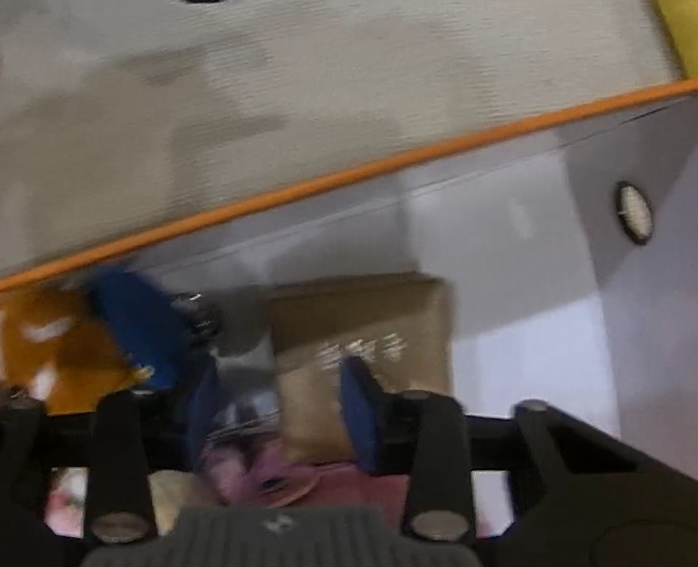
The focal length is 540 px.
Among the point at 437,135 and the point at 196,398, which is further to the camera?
the point at 437,135

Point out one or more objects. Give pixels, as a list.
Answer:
- small round fitting (634, 212)
- brown cardboard box (362, 332)
- orange plush toy (36, 348)

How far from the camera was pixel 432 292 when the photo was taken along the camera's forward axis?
20.0 cm

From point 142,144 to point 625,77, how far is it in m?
0.221

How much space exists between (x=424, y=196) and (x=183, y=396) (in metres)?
0.142

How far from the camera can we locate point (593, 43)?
21.5 centimetres

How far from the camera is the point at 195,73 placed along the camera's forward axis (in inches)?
8.39

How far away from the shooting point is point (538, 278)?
8.54 inches

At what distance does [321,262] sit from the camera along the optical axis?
0.713 feet

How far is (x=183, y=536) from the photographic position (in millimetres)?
54

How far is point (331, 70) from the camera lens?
21.4 cm

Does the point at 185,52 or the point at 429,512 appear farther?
the point at 185,52

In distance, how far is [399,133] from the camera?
0.701 ft

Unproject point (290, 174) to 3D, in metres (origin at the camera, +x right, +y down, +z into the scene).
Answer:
(-0.023, -0.044, 0.213)

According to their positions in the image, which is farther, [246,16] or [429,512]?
[246,16]

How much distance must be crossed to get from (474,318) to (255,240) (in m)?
0.094

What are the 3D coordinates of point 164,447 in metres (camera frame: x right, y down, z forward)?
(-0.034, 0.031, 0.093)

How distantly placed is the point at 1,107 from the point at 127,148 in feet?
0.253
